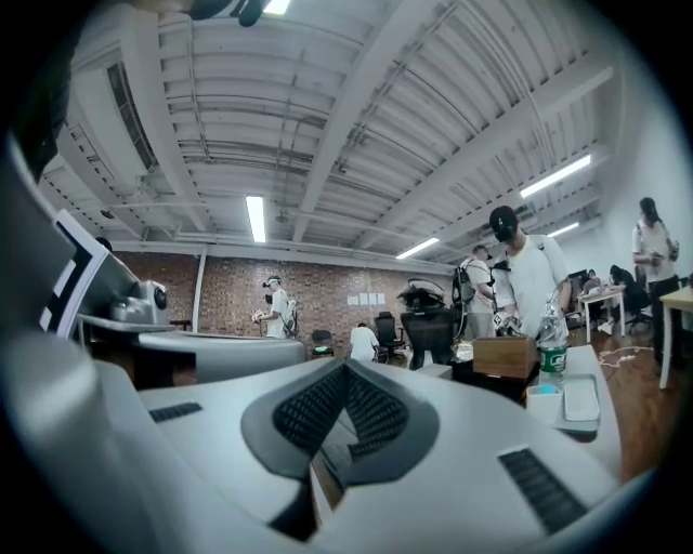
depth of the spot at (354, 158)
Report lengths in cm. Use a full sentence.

Relative to the camera, the spot at (354, 158) sits at a depth of 182.0 cm.

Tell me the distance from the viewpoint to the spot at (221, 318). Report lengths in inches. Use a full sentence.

The estimated depth of the spot at (221, 318) from the camera is 104.6 in.

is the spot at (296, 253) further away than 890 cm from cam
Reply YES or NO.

NO.

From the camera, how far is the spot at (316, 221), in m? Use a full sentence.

The estimated depth of the spot at (316, 221) from the camera is 3.127 m.

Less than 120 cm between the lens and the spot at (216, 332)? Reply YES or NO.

NO.

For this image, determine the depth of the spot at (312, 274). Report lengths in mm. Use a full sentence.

Measured from the camera, the spot at (312, 274) is 3683 mm away.

